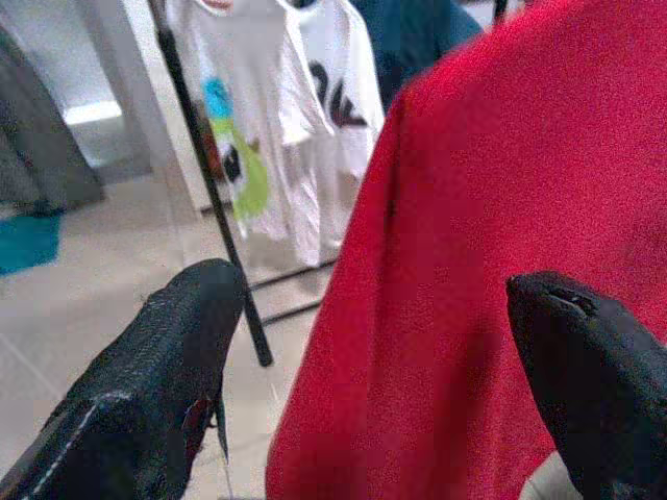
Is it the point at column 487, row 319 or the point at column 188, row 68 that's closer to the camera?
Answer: point at column 487, row 319
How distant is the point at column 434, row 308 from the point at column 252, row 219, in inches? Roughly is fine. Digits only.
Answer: 35
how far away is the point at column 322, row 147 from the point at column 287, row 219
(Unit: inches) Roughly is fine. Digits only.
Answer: 8
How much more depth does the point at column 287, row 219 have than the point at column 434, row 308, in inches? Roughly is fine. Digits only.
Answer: 32
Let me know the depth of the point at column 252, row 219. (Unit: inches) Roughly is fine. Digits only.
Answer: 38
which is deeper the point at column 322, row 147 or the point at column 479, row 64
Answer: point at column 322, row 147
